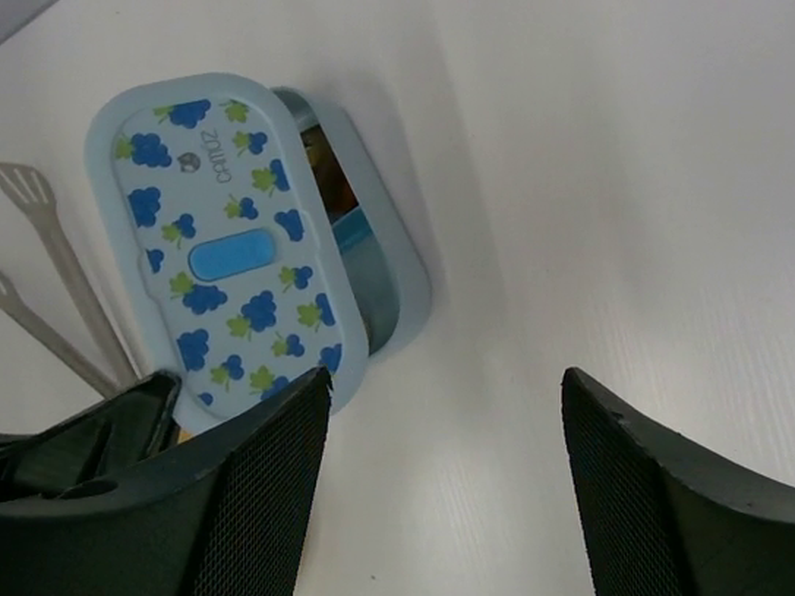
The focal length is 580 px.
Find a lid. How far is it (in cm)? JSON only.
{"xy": [233, 274], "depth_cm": 28.4}
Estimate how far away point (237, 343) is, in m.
0.282
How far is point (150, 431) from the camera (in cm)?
26.5
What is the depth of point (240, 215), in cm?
28.8
